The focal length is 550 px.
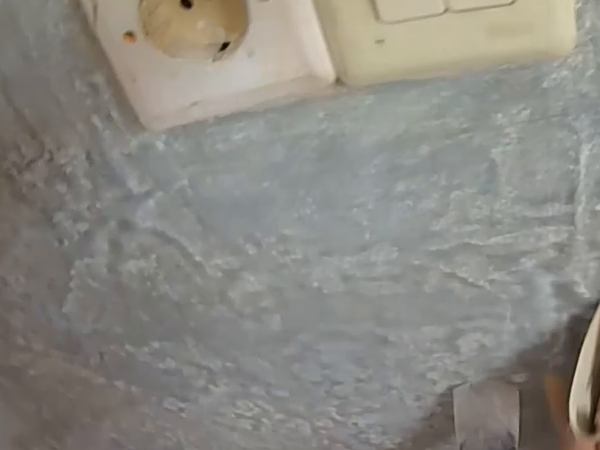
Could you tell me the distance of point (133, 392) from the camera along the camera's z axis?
395 millimetres

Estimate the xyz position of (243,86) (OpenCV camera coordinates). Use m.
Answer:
(-0.021, -0.047, 0.185)

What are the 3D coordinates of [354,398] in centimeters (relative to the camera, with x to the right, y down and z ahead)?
(3.1, 11.2, 34.3)

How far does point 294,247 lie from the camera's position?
25.2 centimetres

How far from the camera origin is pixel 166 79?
0.615 feet

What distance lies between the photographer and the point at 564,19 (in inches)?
5.75

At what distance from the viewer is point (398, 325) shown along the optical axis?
282 mm

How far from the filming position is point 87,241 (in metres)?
0.275

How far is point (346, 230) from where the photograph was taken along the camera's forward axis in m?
0.240

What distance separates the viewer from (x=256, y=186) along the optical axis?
9.04 inches

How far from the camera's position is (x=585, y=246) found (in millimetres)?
218

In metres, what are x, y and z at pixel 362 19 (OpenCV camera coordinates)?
(0.016, -0.062, 0.159)
